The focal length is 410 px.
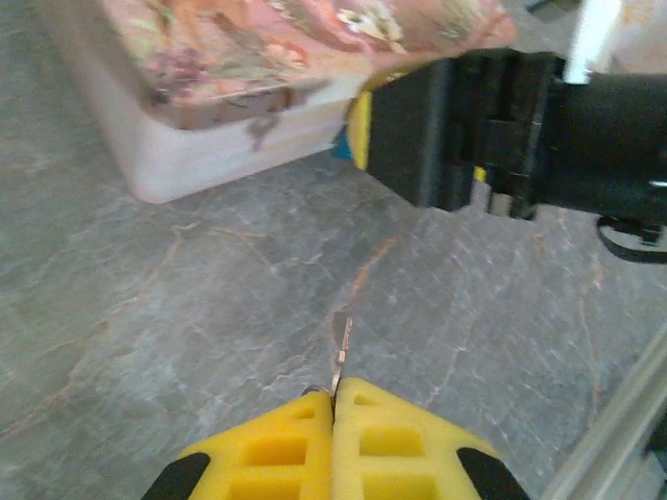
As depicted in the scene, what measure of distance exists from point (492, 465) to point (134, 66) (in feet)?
0.47

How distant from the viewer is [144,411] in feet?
0.57

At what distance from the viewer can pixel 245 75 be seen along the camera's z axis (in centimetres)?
14.6

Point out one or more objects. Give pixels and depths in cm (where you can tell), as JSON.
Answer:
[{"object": "box", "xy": [208, 115], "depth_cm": 14.4}, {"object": "thin silvery key", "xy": [343, 351]}, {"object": "padlock", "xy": [342, 149]}]

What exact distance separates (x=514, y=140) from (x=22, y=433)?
0.701 ft

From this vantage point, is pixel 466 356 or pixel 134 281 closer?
pixel 134 281

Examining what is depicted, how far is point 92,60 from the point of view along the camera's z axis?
16.6 cm

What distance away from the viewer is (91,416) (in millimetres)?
166

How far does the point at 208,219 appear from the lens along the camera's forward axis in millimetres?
215

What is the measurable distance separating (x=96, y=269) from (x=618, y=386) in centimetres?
39.1

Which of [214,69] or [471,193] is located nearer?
[214,69]

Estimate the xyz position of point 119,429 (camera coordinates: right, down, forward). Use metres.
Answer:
(-0.087, 0.074, 0.169)

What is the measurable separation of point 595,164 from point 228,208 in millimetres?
170

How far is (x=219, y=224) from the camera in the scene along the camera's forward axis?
0.712ft

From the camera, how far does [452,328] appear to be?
0.890ft

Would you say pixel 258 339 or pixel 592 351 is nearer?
pixel 258 339

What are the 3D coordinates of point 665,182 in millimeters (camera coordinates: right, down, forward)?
(116, -23, 140)

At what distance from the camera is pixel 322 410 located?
7.9cm
